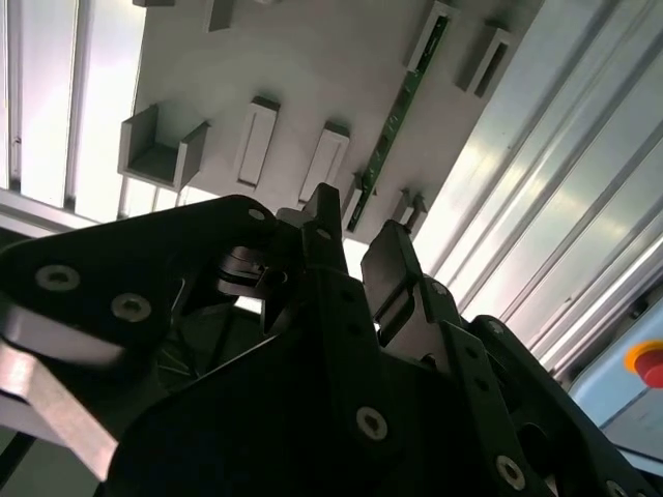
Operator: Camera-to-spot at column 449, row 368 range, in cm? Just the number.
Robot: 8.8
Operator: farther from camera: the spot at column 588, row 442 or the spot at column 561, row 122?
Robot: spot at column 561, row 122
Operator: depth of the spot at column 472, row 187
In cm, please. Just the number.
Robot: 28.8
